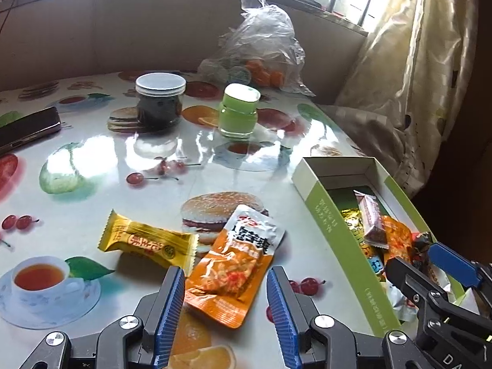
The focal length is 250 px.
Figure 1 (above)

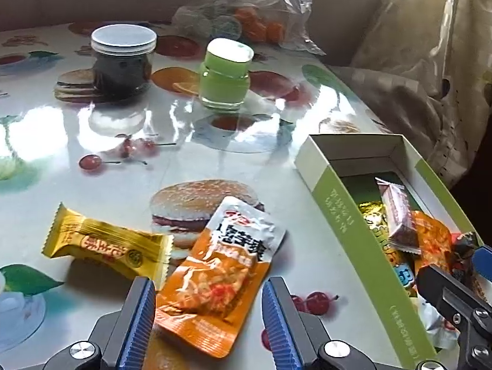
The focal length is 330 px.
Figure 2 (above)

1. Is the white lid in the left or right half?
Left.
